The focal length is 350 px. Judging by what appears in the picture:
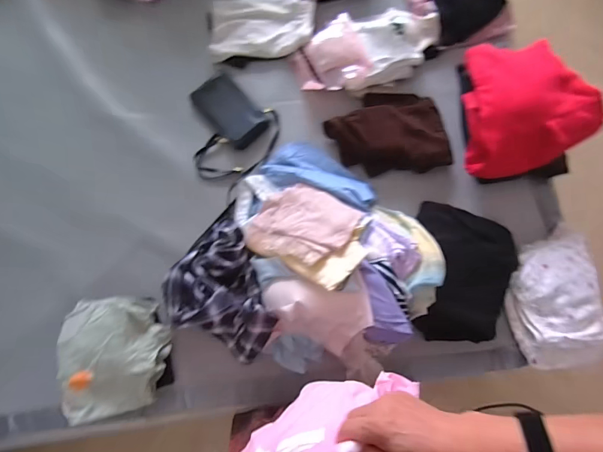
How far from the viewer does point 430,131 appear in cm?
82.4

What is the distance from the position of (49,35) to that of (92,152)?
30.7 cm

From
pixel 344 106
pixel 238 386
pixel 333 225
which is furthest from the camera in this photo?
pixel 344 106

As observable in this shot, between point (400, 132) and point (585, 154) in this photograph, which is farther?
point (585, 154)

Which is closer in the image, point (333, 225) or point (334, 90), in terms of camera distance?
point (333, 225)

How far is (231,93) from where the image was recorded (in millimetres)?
867

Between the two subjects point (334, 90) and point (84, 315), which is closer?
point (84, 315)

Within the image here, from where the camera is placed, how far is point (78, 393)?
683 mm

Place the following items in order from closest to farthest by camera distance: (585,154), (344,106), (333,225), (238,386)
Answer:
1. (333,225)
2. (238,386)
3. (344,106)
4. (585,154)

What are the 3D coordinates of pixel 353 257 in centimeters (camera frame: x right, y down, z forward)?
(10.3, 6.2, 69.0)

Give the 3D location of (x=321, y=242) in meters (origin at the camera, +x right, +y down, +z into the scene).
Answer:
(0.039, 0.032, 0.686)

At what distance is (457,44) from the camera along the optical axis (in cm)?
89.6

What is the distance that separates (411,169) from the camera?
0.834m

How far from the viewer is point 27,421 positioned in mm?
780

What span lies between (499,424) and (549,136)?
655 mm

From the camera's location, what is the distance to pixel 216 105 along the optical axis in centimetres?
85.5

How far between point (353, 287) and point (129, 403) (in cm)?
50.8

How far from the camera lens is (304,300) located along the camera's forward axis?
69.2cm

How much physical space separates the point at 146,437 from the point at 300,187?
1152mm

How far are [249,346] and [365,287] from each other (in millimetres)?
263

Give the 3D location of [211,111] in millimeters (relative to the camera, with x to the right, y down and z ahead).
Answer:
(-218, -277, 851)

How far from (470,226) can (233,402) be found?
2.151ft

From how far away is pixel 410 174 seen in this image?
0.836 metres
